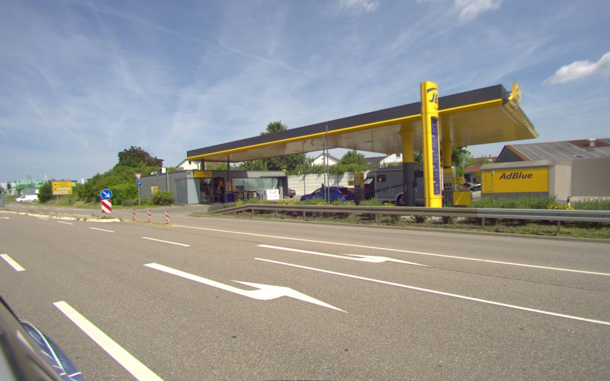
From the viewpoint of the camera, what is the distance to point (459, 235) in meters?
10.4

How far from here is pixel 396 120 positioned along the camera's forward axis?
694 inches

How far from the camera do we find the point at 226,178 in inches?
1369

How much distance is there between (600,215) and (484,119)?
34.5ft

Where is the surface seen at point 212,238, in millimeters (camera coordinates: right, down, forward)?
(-3054, 1661, 10998)

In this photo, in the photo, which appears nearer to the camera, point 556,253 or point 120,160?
point 556,253

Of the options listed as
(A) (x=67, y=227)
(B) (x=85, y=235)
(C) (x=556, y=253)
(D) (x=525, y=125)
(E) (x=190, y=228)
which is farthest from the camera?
(D) (x=525, y=125)

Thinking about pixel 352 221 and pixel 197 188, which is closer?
pixel 352 221

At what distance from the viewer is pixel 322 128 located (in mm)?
21219

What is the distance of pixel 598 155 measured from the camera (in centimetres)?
5022

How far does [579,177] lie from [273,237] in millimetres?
51996

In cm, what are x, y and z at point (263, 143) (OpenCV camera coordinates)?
(-294, -355, 2508)

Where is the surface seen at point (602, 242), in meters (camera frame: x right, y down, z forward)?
(8.09, 1.37, 8.48)

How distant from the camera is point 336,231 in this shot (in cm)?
1224

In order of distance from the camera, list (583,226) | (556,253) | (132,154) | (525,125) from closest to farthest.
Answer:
1. (556,253)
2. (583,226)
3. (525,125)
4. (132,154)

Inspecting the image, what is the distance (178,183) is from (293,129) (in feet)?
52.3

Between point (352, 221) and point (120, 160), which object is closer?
point (352, 221)

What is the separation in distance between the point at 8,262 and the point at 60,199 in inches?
2863

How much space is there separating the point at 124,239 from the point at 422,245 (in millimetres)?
9854

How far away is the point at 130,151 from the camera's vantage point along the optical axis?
253 ft

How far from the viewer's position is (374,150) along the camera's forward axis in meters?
30.6

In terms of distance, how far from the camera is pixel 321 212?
49.6 ft

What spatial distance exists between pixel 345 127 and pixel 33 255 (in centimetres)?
1628
